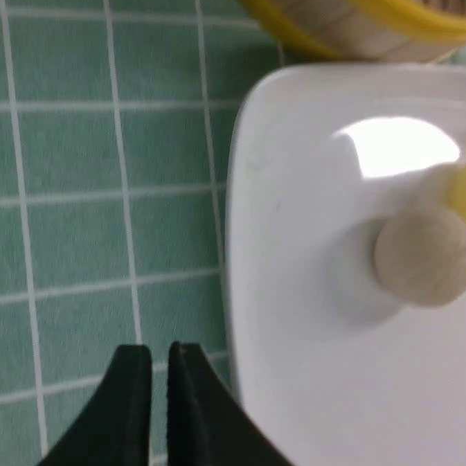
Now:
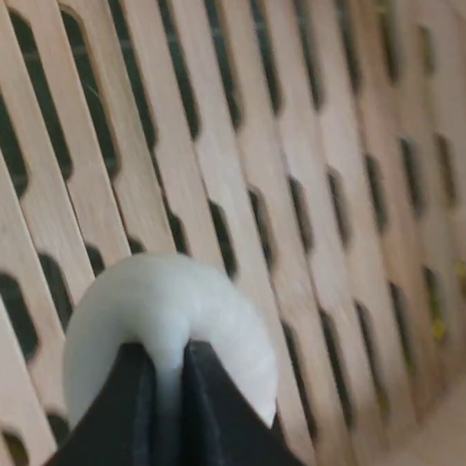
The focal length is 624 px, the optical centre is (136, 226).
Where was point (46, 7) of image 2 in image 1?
out of view
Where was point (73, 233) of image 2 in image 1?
out of view
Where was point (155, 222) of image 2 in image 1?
out of view
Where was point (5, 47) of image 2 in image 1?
out of view
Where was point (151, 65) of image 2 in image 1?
out of view
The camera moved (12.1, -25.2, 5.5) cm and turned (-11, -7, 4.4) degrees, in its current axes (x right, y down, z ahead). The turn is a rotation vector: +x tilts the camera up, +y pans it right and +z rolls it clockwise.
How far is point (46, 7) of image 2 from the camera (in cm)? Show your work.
Same point in image 1: out of view, so can't triangulate
Estimated depth ≈ 19.5 cm
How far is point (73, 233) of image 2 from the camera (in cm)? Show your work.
Same point in image 1: out of view, so can't triangulate
Estimated depth ≈ 21.0 cm
